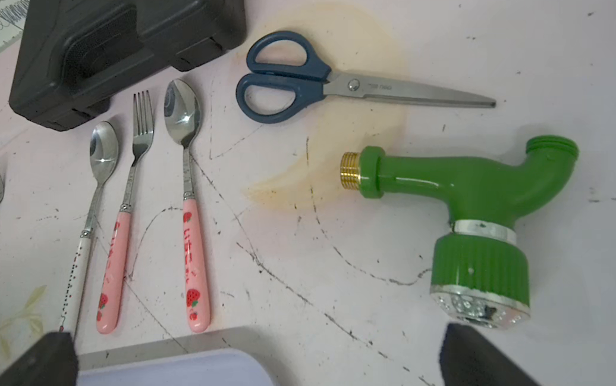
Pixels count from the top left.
<question>the depth at the spot at (0, 205) (m)?</question>
<answer>0.399 m</answer>
<question>I want to know how far the spot at (290, 45) is from the camera. In m, please.</question>
<answer>0.293 m</answer>
<question>Depth estimate for the spot at (28, 211), please. In m, please.</question>
<answer>0.376 m</answer>
<question>I'd like the distance from the camera to the spot at (530, 115). In m, please.</question>
<answer>0.222 m</answer>
